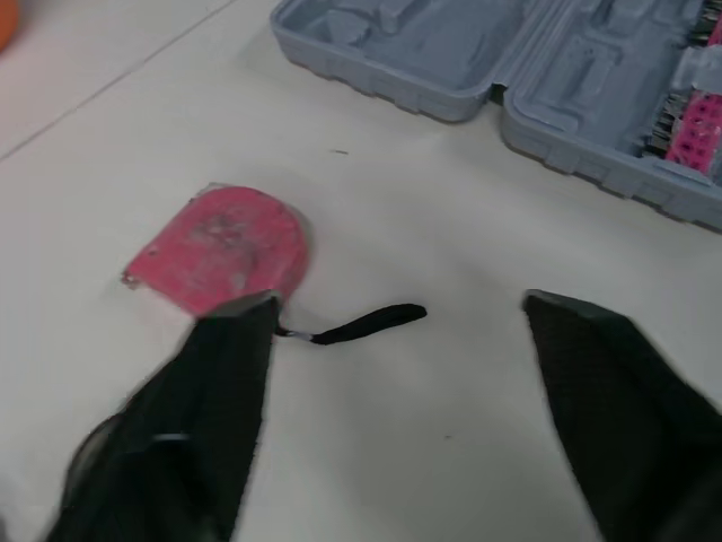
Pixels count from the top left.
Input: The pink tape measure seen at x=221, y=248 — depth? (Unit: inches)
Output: Looks like 7 in.
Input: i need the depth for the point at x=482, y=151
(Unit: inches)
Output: The point at x=482, y=151 sits about 8 in away.
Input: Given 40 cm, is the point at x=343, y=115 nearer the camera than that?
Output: Yep
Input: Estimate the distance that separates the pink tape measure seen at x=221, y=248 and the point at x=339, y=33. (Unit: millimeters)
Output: Approximately 149 mm.
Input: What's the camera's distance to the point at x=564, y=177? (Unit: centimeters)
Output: I'd say 20 cm.
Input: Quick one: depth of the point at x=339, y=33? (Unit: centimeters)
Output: Its depth is about 25 cm.
